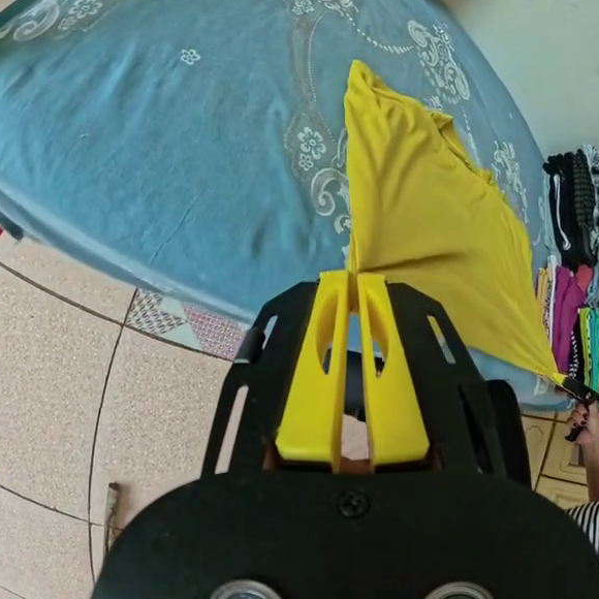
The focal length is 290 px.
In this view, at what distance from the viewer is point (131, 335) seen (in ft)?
2.489

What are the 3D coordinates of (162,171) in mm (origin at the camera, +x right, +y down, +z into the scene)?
(-138, -120, 254)

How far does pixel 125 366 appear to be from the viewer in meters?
0.750

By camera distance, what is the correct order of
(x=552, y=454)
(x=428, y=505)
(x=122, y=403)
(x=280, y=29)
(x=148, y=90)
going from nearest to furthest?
(x=428, y=505)
(x=148, y=90)
(x=280, y=29)
(x=122, y=403)
(x=552, y=454)

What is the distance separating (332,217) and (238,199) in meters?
0.122

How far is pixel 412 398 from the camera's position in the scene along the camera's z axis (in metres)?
0.070

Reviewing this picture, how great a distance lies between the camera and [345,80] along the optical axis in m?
0.366

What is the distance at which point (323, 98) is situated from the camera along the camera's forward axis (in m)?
0.348

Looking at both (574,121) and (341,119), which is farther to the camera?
(574,121)

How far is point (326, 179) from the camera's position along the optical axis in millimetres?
350

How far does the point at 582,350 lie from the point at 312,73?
1.304 m

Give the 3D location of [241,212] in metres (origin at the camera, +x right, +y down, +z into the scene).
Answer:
(-0.063, -0.090, 0.296)

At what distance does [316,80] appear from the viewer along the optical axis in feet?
1.120

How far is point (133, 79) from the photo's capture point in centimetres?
22.8

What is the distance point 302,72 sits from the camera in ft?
1.080

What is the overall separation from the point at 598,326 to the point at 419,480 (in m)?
1.374

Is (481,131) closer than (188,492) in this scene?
No

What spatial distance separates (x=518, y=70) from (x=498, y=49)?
120mm

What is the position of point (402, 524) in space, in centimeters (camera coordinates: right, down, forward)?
(1.7, 4.3, 4.3)

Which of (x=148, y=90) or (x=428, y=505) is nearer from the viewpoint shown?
(x=428, y=505)

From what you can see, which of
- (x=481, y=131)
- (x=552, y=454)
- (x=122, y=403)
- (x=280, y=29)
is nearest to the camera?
(x=280, y=29)

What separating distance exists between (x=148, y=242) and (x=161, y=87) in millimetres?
168

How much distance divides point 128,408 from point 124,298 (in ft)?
1.023
